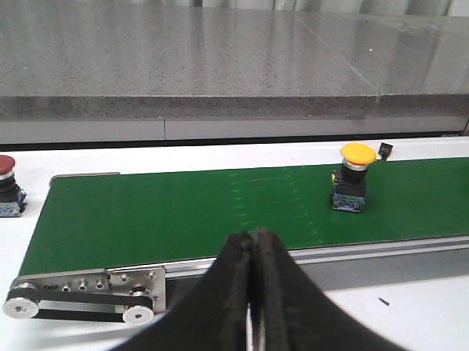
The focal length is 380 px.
Input: Which half, top or bottom, does the yellow button at (357, 152) occupy after the frame is given a three-quarter turn anticlockwise?
[1] top
[2] bottom
Output: [2]
Input: After mirroring the image top-to-bottom, on which side of the gripper, right or left, would the yellow button at (357, 152) sit?
[1] right
[2] left
Output: [1]
